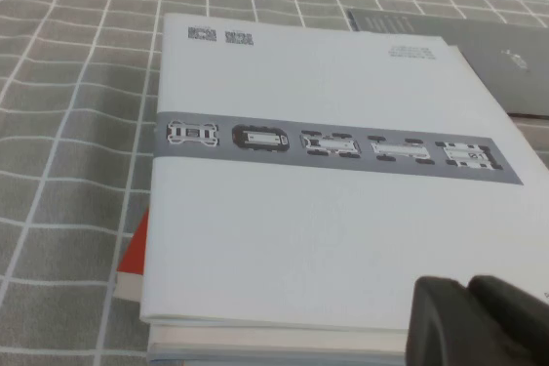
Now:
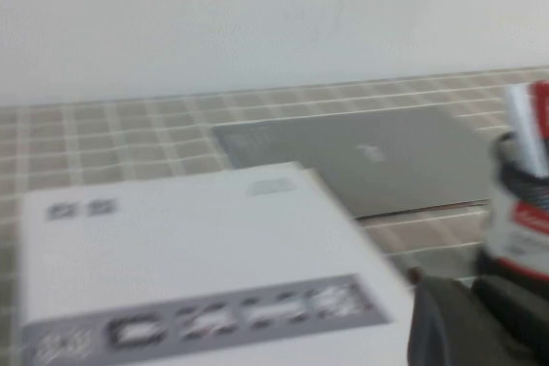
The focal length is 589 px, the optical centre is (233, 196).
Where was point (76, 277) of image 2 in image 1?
[208, 86]
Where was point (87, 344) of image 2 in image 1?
[213, 136]
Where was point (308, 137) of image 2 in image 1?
[452, 34]
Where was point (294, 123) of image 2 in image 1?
[438, 20]
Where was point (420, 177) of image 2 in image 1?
out of view
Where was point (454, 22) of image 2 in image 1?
out of view
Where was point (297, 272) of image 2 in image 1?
[430, 126]
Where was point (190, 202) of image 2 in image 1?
[326, 50]
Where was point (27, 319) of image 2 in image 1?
[160, 107]
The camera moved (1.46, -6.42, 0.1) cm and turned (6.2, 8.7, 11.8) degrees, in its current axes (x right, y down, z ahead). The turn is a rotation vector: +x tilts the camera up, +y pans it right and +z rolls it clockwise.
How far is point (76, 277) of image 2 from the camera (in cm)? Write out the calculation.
Same point in image 1: (208, 86)
Lens distortion: small
With the camera's turn undone = (208, 86) rotated by (-6.2, -8.7, -11.8) degrees = (103, 166)
Disparity in y = 166 - 277 = -111 px
Pixels from centre = 166 - 196 = -30 px
Depth = (focal length * move down - pixels from centre * move ahead) / disparity = (589 * (-6.42) - (-30) * 0.1) / (-111) = (-3781.38 - (-3)) / (-111) = -3778.38 / (-111) = 34.0 cm
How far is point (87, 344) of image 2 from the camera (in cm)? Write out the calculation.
Same point in image 1: (213, 136)
Lens distortion: small
With the camera's turn undone = (213, 136) rotated by (-6.2, -8.7, -11.8) degrees = (118, 214)
Disparity in y = 214 - 344 = -130 px
Pixels from centre = 214 - 196 = 18 px
Depth = (focal length * move down - pixels from centre * move ahead) / disparity = (589 * (-6.42) - 18 * 0.1) / (-130) = (-3781.38 - 1.8) / (-130) = -3783.18 / (-130) = 29.1 cm
